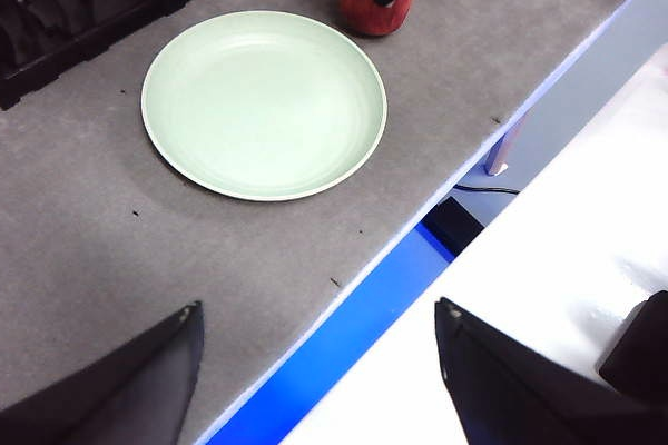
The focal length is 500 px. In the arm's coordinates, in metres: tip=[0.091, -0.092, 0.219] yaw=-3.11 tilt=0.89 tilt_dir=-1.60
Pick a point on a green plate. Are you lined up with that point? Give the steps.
Green plate: at (263, 102)
Going straight down, the gripper lands at: (295, 430)
Offset right in the picture ≈ -0.035 m
Offset up in the picture ≈ 0.259 m
Picture right, in the arm's axes = (cos(yaw), sin(yaw)) = (cos(-3.11), sin(-3.11)) = (-1.000, -0.032)
Picture up, in the arm's axes = (-sin(yaw), cos(yaw)) = (0.032, -1.000)
Move = offset right * picture right + offset up * picture up = -0.035 * (-1.000, -0.032) + 0.259 * (0.032, -1.000) = (0.043, -0.258) m
New position = tip + move = (0.091, -0.092) + (0.043, -0.258) = (0.134, -0.350) m
Distance to move = sqrt(0.043^2 + (-0.258)^2) = 0.262 m
Lined up (within 0.02 m)? 0.262 >= 0.02, so no
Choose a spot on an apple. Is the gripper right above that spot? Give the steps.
Apple: at (372, 19)
Going straight down, the gripper lands at: (295, 430)
Offset right in the picture ≈ 0.060 m
Offset up in the picture ≈ 0.341 m
Picture right, in the arm's axes = (cos(yaw), sin(yaw)) = (cos(-3.11), sin(-3.11)) = (-1.000, -0.032)
Picture up, in the arm's axes = (-sin(yaw), cos(yaw)) = (0.032, -1.000)
Move = offset right * picture right + offset up * picture up = 0.060 * (-1.000, -0.032) + 0.341 * (0.032, -1.000) = (-0.049, -0.343) m
New position = tip + move = (0.091, -0.092) + (-0.049, -0.343) = (0.042, -0.435) m
Distance to move = sqrt((-0.049)^2 + (-0.343)^2) = 0.346 m
Lined up (within 0.02 m)? 0.346 >= 0.02, so no
